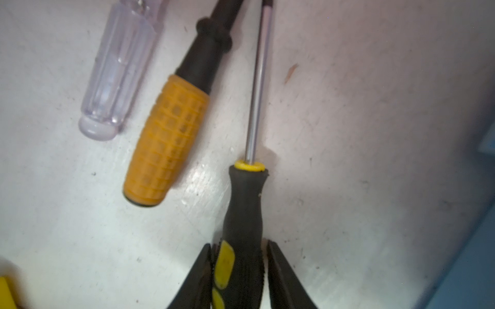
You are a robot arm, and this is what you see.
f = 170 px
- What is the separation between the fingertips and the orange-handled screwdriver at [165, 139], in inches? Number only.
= 2.6
